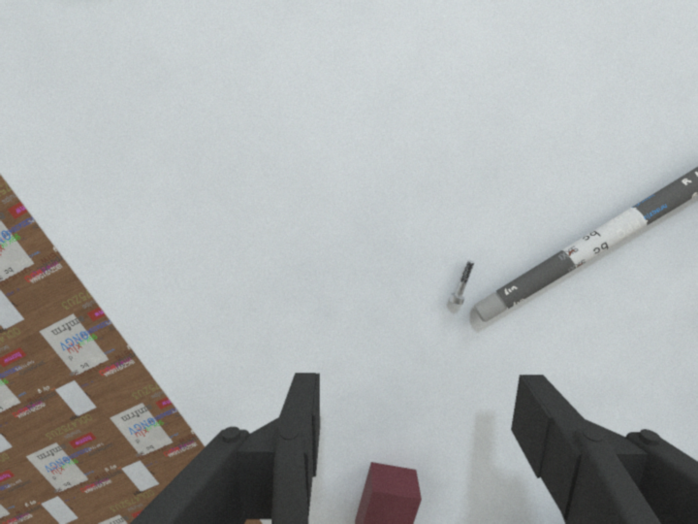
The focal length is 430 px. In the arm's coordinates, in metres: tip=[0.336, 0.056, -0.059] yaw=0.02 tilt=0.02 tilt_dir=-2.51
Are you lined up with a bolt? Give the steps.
Bolt: pixel (461, 285)
Where the gripper would land: (405, 346)
Error right in the picture ~ 0.021 m
Error up in the picture ~ 0.031 m
Picture right, in the arm's axes = (cos(yaw), sin(yaw)) = (cos(0.02), sin(0.02)) = (1.000, 0.020)
Picture up, in the arm's axes = (-sin(yaw), cos(yaw)) = (-0.020, 1.000)
Move = error right * picture right + error up * picture up = 0.021 * (1.000, 0.020) + 0.031 * (-0.020, 1.000) = (0.020, 0.031) m
Goal = tip + move = (0.336, 0.056) + (0.020, 0.031) = (0.356, 0.087) m
Length of the move = sqrt(0.020**2 + 0.031**2) = 0.037 m
Lined up (within 0.02 m)? 0.037 >= 0.02, so no
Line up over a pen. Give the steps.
Pen: pixel (589, 245)
Where the gripper would land: (405, 346)
Error right in the picture ~ 0.065 m
Error up in the picture ~ 0.049 m
Picture right, in the arm's axes = (cos(yaw), sin(yaw)) = (cos(0.02), sin(0.02)) = (1.000, 0.020)
Picture up, in the arm's axes = (-sin(yaw), cos(yaw)) = (-0.020, 1.000)
Move = error right * picture right + error up * picture up = 0.065 * (1.000, 0.020) + 0.049 * (-0.020, 1.000) = (0.064, 0.050) m
Goal = tip + move = (0.336, 0.056) + (0.064, 0.050) = (0.400, 0.106) m
Length of the move = sqrt(0.064**2 + 0.050**2) = 0.081 m
Lined up to begin with (within 0.02 m)? 0.081 >= 0.02, so no
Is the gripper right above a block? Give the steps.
Block: pixel (389, 496)
Where the gripper would land: (405, 346)
Error right in the picture ~ -0.005 m
Error up in the picture ~ -0.064 m
Picture right, in the arm's axes = (cos(yaw), sin(yaw)) = (cos(0.02), sin(0.02)) = (1.000, 0.020)
Picture up, in the arm's axes = (-sin(yaw), cos(yaw)) = (-0.020, 1.000)
Move = error right * picture right + error up * picture up = -0.005 * (1.000, 0.020) + (-0.064) * (-0.020, 1.000) = (-0.004, -0.064) m
Goal = tip + move = (0.336, 0.056) + (-0.004, -0.064) = (0.332, -0.008) m
Length of the move = sqrt((-0.004)**2 + (-0.064)**2) = 0.064 m
Lined up (within 0.02 m)? 0.064 >= 0.02, so no
